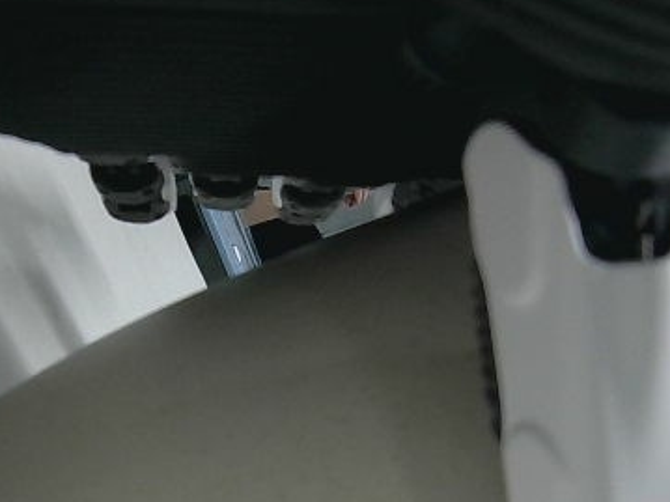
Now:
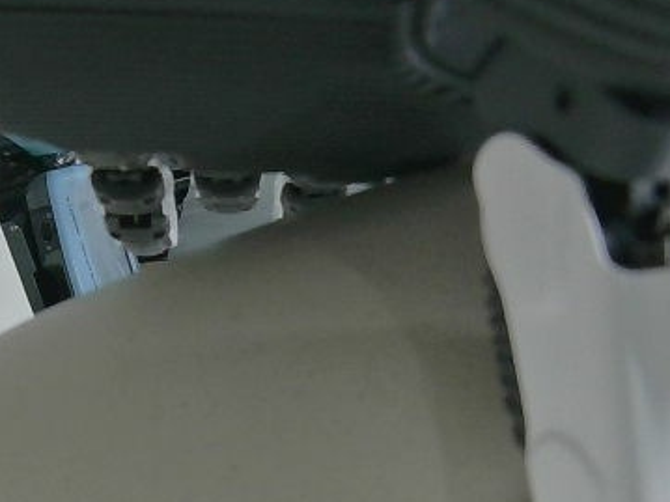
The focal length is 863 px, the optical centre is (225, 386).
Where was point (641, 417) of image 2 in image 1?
moved
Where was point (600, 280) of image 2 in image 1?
moved
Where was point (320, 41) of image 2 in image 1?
on the gripper
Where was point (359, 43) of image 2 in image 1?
on the gripper
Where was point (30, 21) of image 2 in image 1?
on the gripper
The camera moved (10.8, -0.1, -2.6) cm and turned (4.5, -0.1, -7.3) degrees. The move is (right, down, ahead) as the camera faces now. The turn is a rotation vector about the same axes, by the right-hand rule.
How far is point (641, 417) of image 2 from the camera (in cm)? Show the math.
In image 1: it moved, so can't triangulate
Depth by eye ~ 7.6 cm
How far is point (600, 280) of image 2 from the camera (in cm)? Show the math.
In image 1: it moved, so can't triangulate
Depth by eye ~ 7.3 cm
